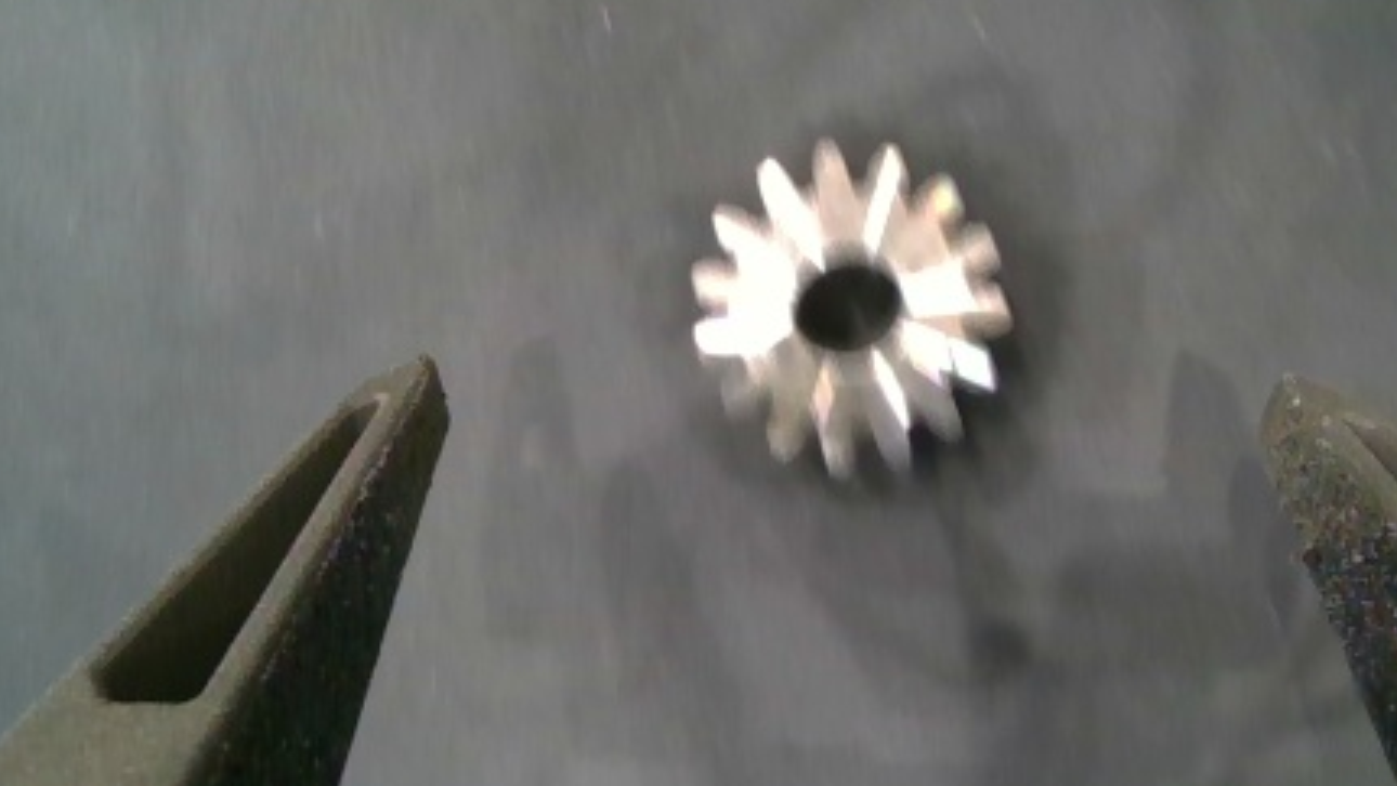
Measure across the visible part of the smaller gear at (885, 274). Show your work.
Actual span ~ 3.9 cm
Endpoints: (750, 410), (959, 201)
Span in pixels = sqrt((959 - 750)**2 + (410 - 201)**2) = 296 px
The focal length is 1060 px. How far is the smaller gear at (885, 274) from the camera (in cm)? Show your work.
Distance = focal length * actual span / span in pixels = 1060 * 3.9 / 296 = 14.0 cm
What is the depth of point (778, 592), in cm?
17.7
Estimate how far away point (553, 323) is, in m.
0.17
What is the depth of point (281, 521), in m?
0.10
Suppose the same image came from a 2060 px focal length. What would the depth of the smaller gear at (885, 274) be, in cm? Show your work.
Distance = focal length * actual span / span in pixels = 2060 * 3.9 / 296 = 27.1 cm
